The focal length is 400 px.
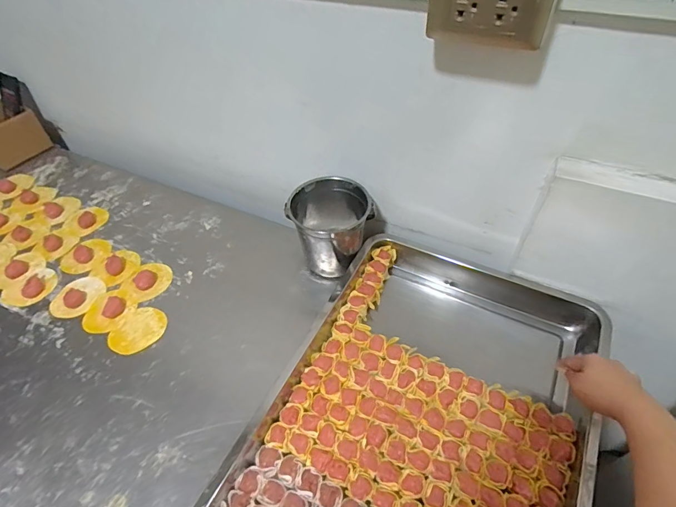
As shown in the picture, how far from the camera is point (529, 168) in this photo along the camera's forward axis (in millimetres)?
559

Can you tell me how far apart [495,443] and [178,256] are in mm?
608

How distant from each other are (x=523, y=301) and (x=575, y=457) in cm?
26.9

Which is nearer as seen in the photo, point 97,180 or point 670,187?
point 670,187

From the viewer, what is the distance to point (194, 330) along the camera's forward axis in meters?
0.658

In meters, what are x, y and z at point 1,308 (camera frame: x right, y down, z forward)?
(-0.586, 0.096, 0.702)

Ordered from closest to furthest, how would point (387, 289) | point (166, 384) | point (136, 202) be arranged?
1. point (166, 384)
2. point (387, 289)
3. point (136, 202)

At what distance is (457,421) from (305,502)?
0.213 metres

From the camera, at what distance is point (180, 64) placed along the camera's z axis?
849 mm

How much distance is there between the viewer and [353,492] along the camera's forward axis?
472 millimetres

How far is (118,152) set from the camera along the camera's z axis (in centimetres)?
96.4

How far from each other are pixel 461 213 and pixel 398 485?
411 mm

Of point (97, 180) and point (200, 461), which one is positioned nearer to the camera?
point (200, 461)

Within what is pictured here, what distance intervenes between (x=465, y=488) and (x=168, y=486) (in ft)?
1.207

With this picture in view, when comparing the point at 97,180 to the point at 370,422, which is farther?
the point at 97,180

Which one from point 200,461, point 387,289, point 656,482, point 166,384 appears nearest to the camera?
point 656,482

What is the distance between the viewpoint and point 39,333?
0.665 meters

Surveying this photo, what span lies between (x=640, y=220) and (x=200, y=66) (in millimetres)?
828

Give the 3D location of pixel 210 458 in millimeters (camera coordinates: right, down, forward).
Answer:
(-171, 276, 540)

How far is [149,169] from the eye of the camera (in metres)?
0.942

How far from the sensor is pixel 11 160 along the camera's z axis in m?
0.962

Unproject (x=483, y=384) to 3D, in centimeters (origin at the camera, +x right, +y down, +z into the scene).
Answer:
(19.7, 17.8, 54.5)

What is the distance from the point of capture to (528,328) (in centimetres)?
63.8
